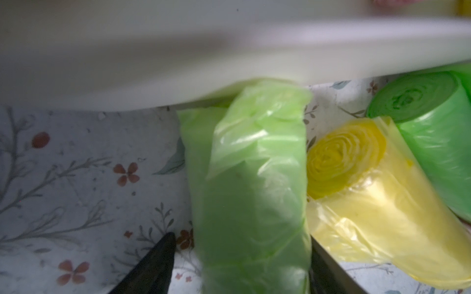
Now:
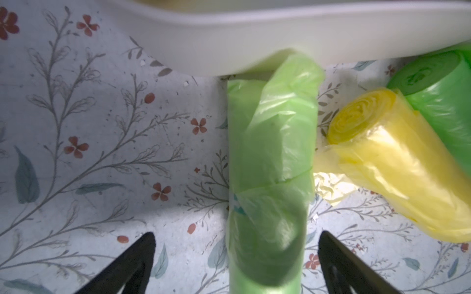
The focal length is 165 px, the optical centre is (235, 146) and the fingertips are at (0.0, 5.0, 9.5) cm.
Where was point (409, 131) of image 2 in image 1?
[400, 189]
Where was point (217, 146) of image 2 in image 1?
[156, 199]
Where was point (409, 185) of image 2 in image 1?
[394, 244]
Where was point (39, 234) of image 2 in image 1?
out of view
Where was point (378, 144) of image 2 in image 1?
[360, 205]
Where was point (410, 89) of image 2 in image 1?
[397, 115]
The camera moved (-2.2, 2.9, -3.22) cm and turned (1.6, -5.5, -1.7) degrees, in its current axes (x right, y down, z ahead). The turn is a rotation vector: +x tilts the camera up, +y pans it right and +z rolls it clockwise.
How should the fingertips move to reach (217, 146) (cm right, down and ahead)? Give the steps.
In image 1: (156, 199)
Lens distortion: small
Corrected for the turn = (156, 199) rotated by (-1.6, 5.5, 1.7) degrees = (173, 200)
Parallax in y = 200 - 146 = 54 px
Pixels from centre = 200 - 146 = 54 px
Depth = (focal length · move down - pixels from centre · move ahead) / parallax = (165 · 2.9 - 54 · (-3.22)) / 54 = (478.5 - (-173.88)) / 54 = 652.38 / 54 = 12.1 cm
Right of the camera = (x - centre x) · depth / focal length = (217 - 235) · 12.1 / 165 = -1.3 cm
Down from the camera = (y - centre y) · depth / focal length = (146 - 146) · 12.1 / 165 = 0.0 cm
Offset = (right, down, depth) - fingertips = (-1.3, 0.0, 12.1) - (0.0, 5.0, 9.5) = (-1.3, -5.0, 2.6) cm
If I closed now, would that point be between the fingertips? no
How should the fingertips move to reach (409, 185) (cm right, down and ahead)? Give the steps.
In image 1: (394, 244)
Lens distortion: small
Corrected for the turn = (394, 244) rotated by (-1.6, 5.5, 1.7) degrees = (428, 267)
Parallax in y = 267 - 185 = 82 px
Pixels from centre = 267 - 146 = 121 px
Depth = (focal length · move down - pixels from centre · move ahead) / parallax = (165 · 2.9 - 121 · (-3.22)) / 82 = (478.5 - (-389.62)) / 82 = 868.12 / 82 = 10.6 cm
Right of the camera ≈ 11.2 cm
Down from the camera ≈ 2.3 cm
Offset = (right, down, depth) - fingertips = (11.2, 2.3, 10.6) - (0.0, 5.0, 9.5) = (11.2, -2.7, 1.1) cm
If I closed now, would that point be between the fingertips? no
